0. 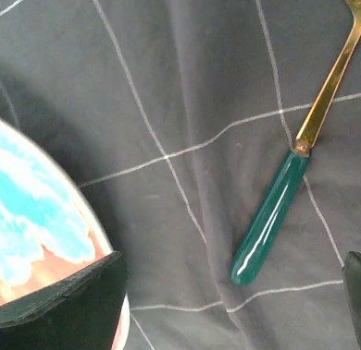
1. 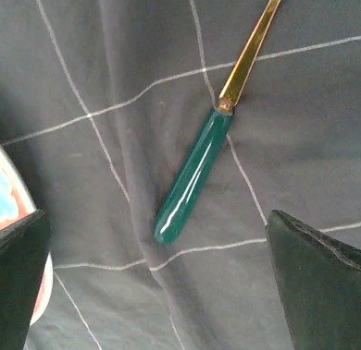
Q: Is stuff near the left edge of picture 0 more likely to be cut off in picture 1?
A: yes
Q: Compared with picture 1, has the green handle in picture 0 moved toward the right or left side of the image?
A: right
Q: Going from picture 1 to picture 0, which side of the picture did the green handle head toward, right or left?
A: right
